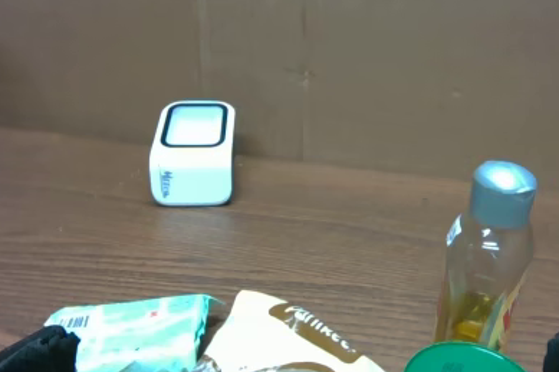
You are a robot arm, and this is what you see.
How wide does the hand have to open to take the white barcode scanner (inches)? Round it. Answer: About 3 inches.
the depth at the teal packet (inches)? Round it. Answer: About 12 inches.
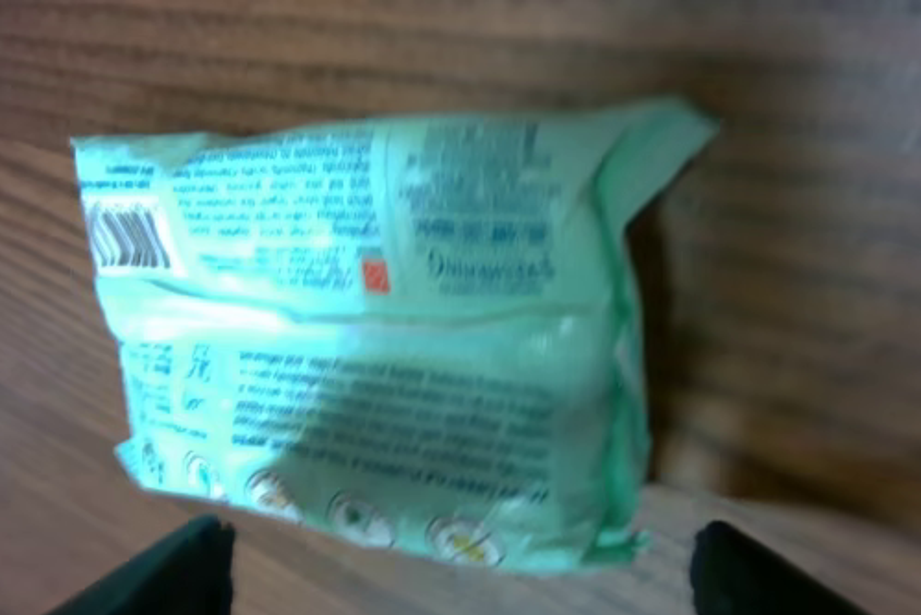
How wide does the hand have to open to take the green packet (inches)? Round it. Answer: About 3 inches.
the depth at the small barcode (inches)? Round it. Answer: About 4 inches.
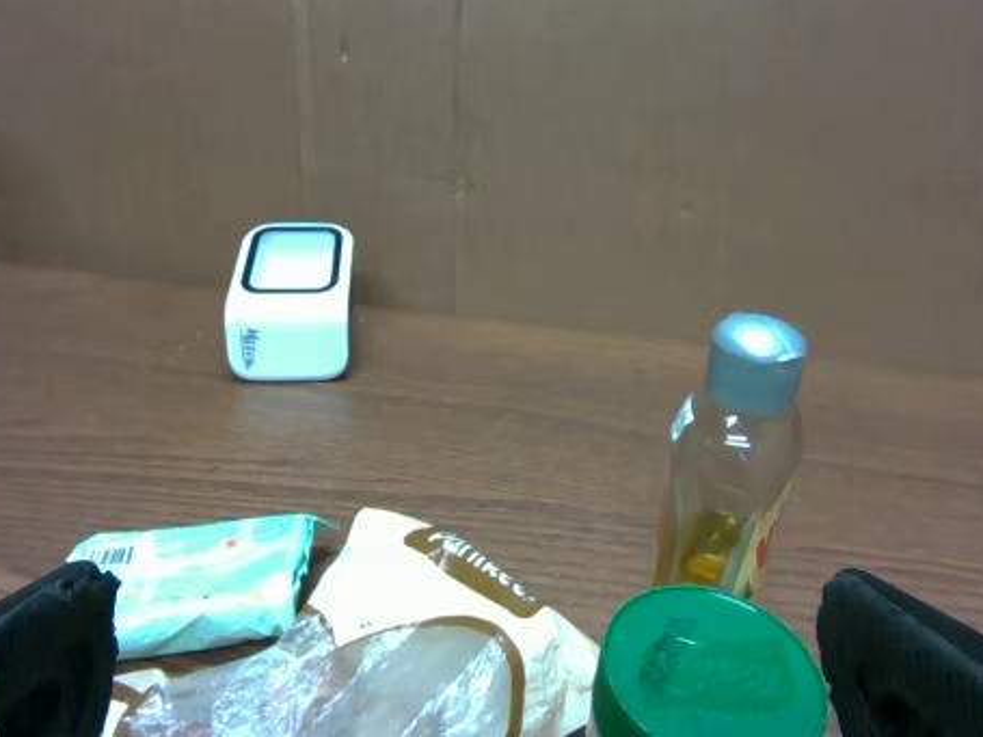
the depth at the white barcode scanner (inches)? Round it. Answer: About 21 inches.
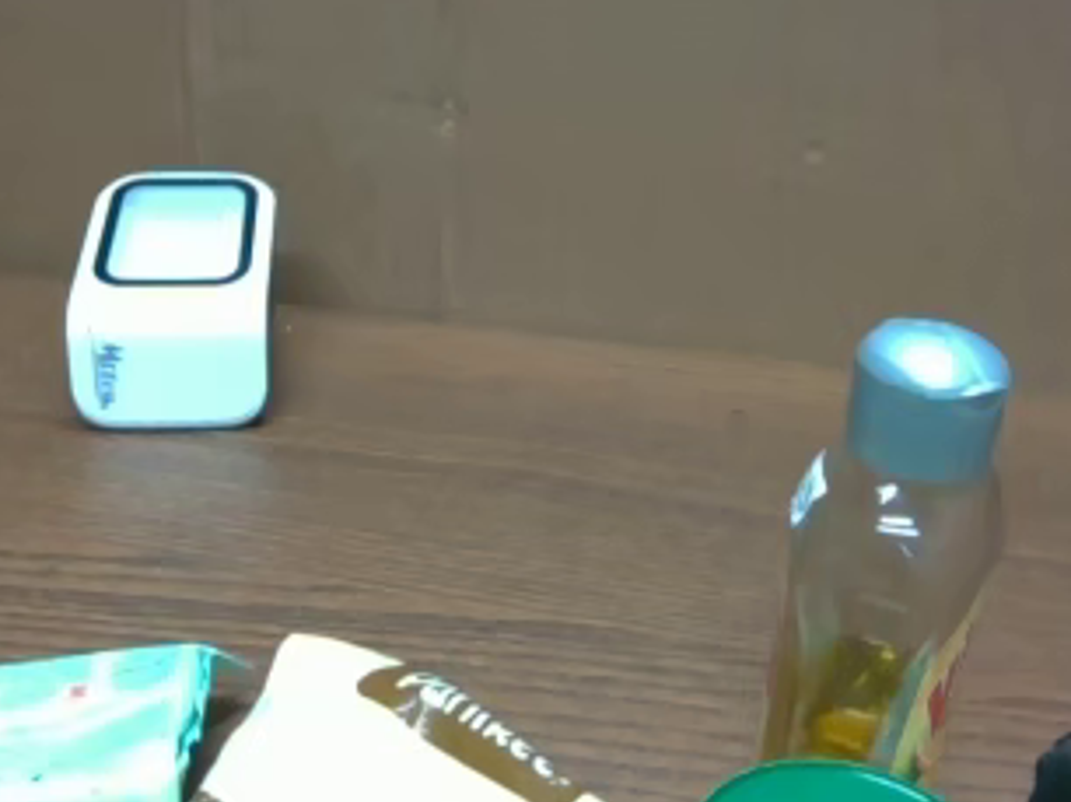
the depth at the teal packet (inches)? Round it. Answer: About 12 inches.
